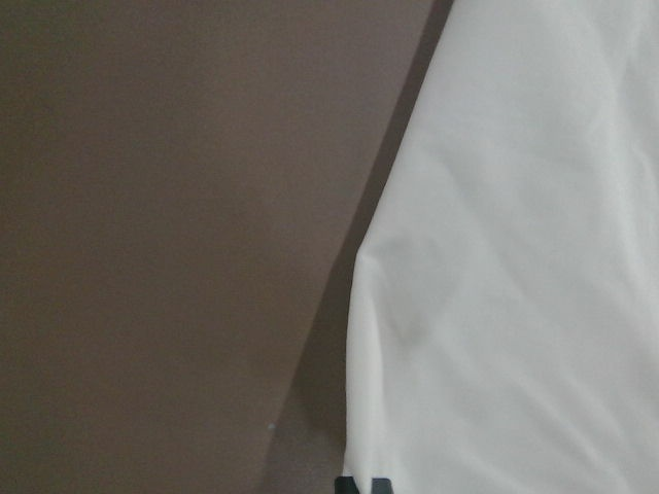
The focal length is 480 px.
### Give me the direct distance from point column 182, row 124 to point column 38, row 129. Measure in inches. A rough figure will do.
about 2 in

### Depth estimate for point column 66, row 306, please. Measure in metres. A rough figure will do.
about 0.17 m

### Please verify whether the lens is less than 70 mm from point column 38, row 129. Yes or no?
no

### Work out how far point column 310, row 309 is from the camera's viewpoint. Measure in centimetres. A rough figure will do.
about 18 cm

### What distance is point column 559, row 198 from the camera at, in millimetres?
about 186 mm

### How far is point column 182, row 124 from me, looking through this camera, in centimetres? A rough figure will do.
about 17 cm

